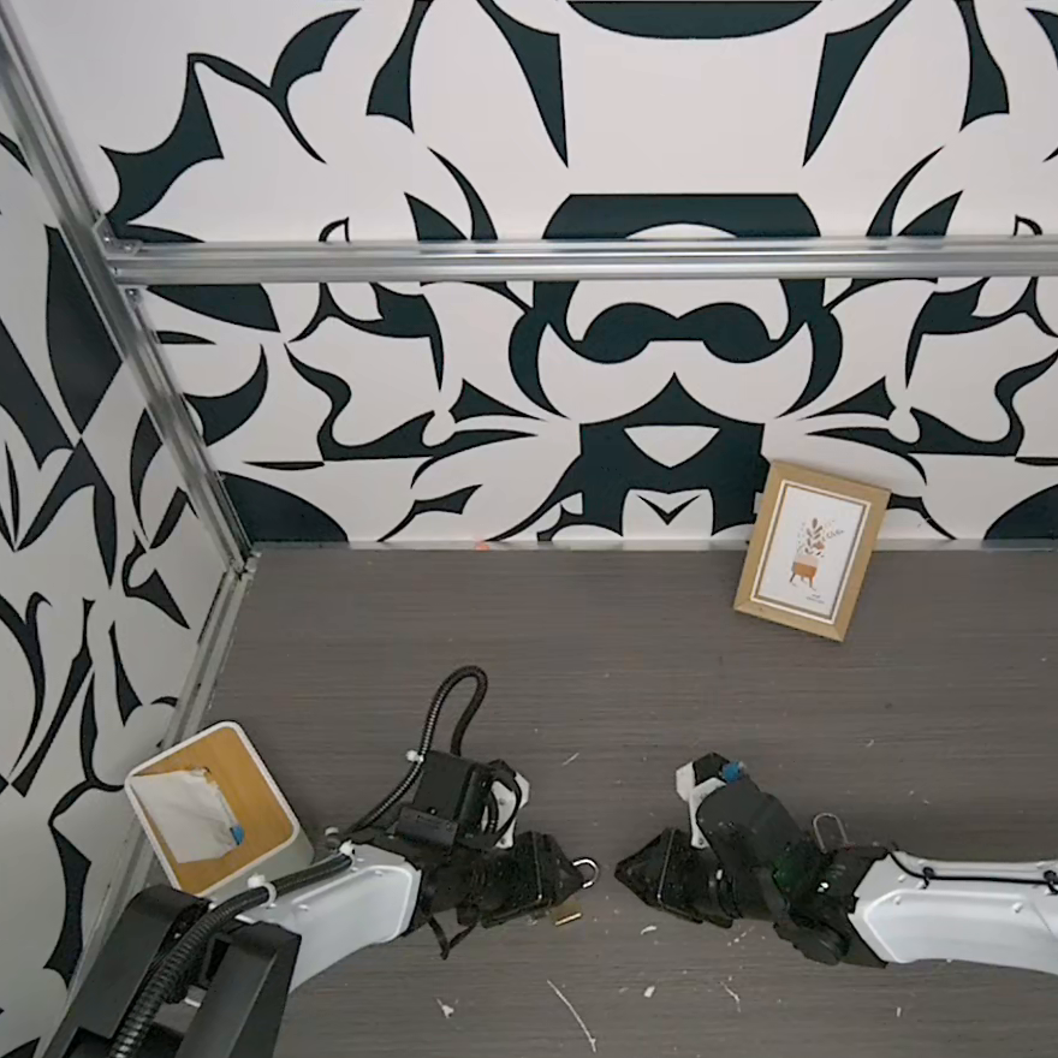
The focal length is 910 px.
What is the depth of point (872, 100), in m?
0.853
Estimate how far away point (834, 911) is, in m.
0.645
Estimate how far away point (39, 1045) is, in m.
0.867
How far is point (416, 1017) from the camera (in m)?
0.855
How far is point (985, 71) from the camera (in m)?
0.837
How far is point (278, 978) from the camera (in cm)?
47.1
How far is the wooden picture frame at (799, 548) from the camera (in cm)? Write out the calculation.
True span ≈ 19.5 cm
Opposite edges: (776, 624), (822, 472)
Span in pixels = √((822 - 776)² + (624 - 472)²) = 159 px
Distance from the camera = focal length · true span / span in pixels = 910 · 19.5 / 159 = 111.6 cm
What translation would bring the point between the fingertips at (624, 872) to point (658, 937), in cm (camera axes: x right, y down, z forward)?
3.3, 7.0, 2.4
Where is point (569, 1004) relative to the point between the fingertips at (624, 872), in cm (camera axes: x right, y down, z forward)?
-5.2, 12.2, -1.3
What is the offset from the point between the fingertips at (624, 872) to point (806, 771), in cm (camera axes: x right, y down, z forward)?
20.2, -7.7, 14.0
